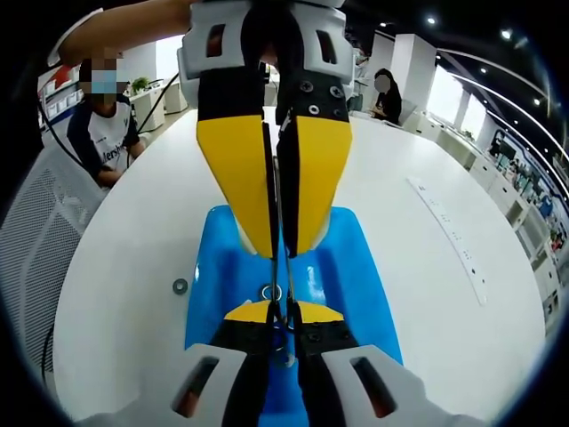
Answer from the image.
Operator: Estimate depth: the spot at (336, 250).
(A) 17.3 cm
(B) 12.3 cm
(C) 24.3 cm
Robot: (A)
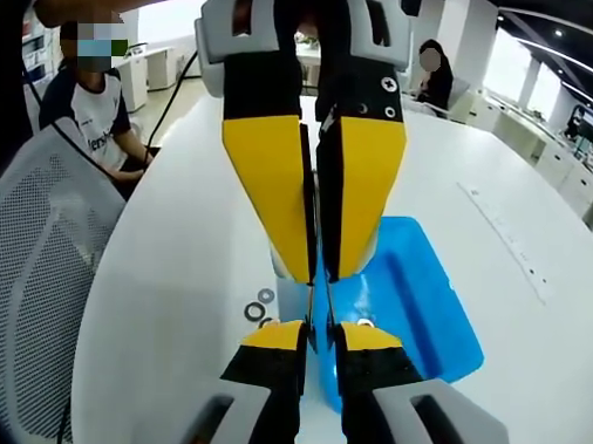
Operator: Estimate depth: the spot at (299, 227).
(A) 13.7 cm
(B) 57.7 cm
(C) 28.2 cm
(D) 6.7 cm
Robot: (D)
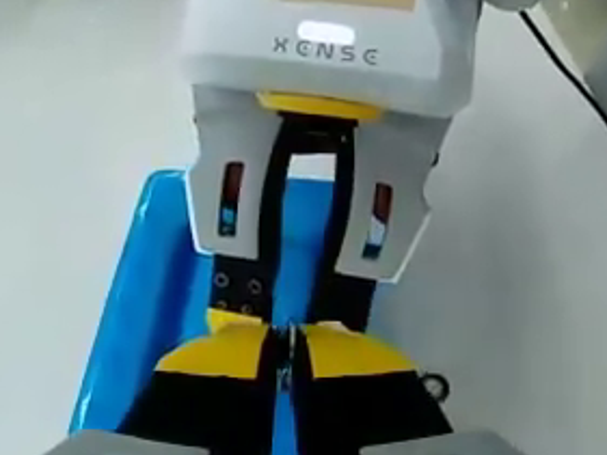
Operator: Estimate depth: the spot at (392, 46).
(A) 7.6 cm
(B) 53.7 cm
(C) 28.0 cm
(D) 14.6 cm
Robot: (A)
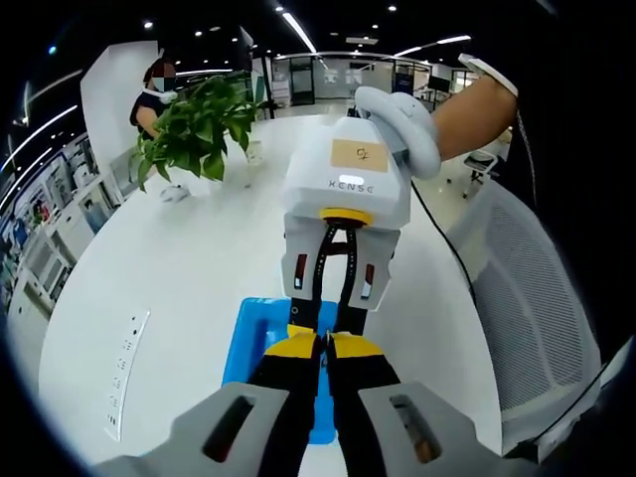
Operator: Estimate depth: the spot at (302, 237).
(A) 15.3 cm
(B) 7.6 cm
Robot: (A)
